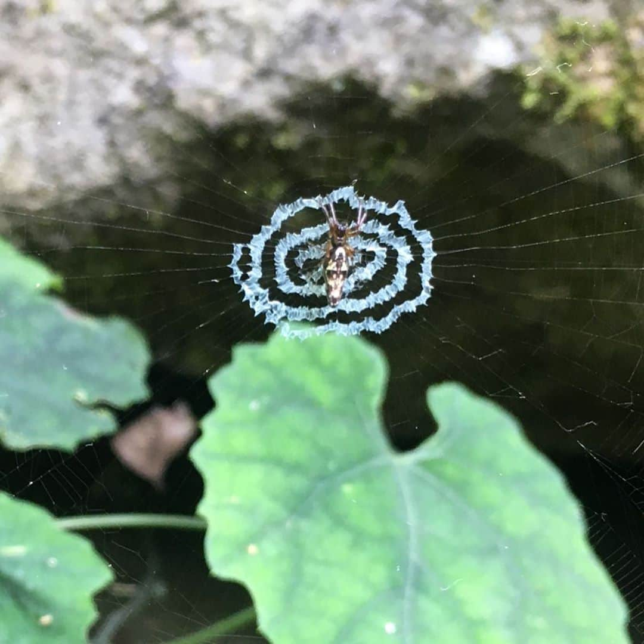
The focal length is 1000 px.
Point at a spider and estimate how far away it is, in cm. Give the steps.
Position in the image: (339, 251)
Edges: (330, 306), (361, 200)
Span in pixels = sqrt((361 - 330)^2 + (306 - 200)^2) = 110 px
True span: about 1.3 cm
Distance from the camera = focal length * true span / span in pixels = 1000 * 1.3 / 110 = 11.8 cm
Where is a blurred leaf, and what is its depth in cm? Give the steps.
Position in the image: (155, 440)
Edges: (126, 467), (190, 410)
Span in pixels = sqrt((190 - 126)^2 + (467 - 410)^2) = 86 px
True span: about 1.1 cm
Distance from the camera = focal length * true span / span in pixels = 1000 * 1.1 / 86 = 12.8 cm
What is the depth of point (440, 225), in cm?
11.5
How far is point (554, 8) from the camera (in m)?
0.104
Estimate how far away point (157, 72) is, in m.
0.106
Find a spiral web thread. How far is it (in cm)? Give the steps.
Position in the image: (315, 274)
Edges: (234, 280), (433, 255)
Span in pixels = sqrt((433 - 234)^2 + (280 - 255)^2) = 201 px
True span: about 2.4 cm
Distance from the camera = focal length * true span / span in pixels = 1000 * 2.4 / 201 = 11.9 cm
